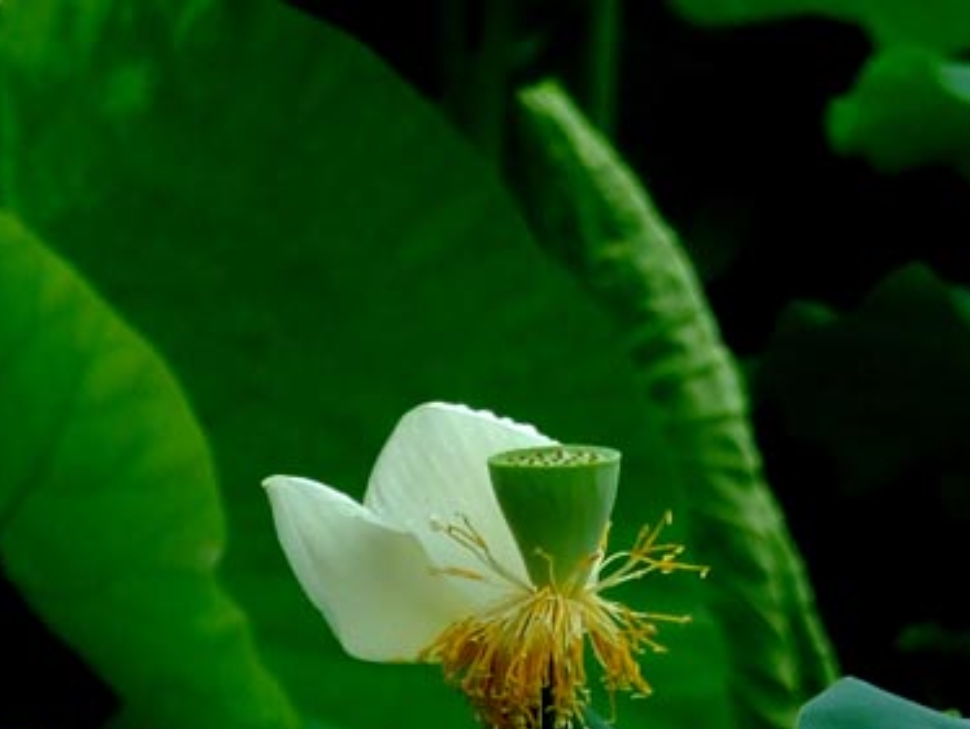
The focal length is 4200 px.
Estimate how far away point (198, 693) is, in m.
1.513
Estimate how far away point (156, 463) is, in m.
1.487
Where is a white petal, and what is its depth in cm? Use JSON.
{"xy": [364, 572], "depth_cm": 102.8}
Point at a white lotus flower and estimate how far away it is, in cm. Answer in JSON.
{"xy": [475, 564], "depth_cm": 103.8}
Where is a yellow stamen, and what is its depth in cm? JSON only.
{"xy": [551, 639], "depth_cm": 100.8}
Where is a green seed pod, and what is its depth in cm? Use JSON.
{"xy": [556, 507], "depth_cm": 99.5}
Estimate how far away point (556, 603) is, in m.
1.018
